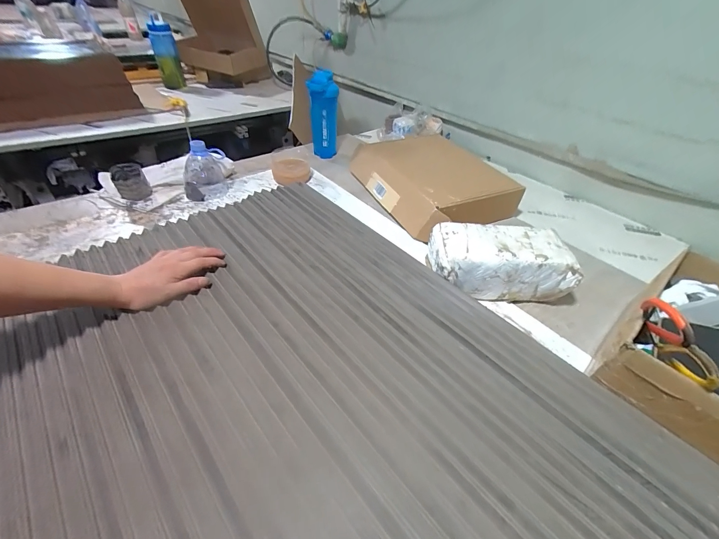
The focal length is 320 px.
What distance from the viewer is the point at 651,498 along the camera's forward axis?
32.4 centimetres

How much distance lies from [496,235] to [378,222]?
1.056 feet

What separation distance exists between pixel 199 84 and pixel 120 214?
1765mm

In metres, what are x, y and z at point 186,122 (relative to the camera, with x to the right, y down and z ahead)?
(-0.759, -0.644, 1.397)

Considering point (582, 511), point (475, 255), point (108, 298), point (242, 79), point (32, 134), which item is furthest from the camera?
point (242, 79)

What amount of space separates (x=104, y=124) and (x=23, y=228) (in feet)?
3.28

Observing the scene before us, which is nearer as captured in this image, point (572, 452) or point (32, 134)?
point (572, 452)

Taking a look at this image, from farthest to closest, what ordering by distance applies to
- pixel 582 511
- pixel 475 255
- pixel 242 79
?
pixel 242 79 > pixel 475 255 > pixel 582 511

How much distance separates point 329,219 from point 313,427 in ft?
1.37

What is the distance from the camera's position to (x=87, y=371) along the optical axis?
0.40 meters

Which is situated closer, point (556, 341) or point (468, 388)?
point (468, 388)

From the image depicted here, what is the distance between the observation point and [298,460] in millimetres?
332

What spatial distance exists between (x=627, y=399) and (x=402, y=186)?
694 millimetres

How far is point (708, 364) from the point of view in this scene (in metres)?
0.33

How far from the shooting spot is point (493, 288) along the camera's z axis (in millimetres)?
560

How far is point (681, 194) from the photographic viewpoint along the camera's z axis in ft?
2.50

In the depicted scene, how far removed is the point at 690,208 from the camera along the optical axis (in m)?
0.76

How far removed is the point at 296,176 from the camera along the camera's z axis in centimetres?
86.1

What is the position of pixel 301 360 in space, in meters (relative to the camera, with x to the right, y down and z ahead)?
(-0.077, 0.121, 0.419)

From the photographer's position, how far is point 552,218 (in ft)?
2.81

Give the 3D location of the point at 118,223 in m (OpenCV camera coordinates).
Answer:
(-0.544, -0.104, 0.718)

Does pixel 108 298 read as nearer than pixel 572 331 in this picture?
Yes

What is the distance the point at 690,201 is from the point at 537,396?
0.74 meters
